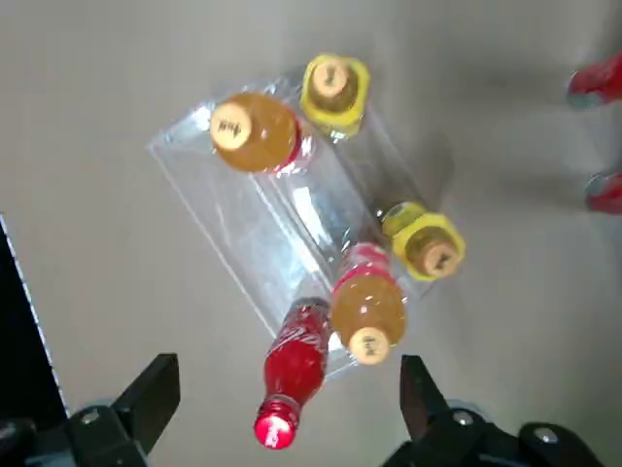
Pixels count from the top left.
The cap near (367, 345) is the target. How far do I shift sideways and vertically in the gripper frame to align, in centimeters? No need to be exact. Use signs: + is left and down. [-5, 4]
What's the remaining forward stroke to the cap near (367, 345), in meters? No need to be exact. 0.11
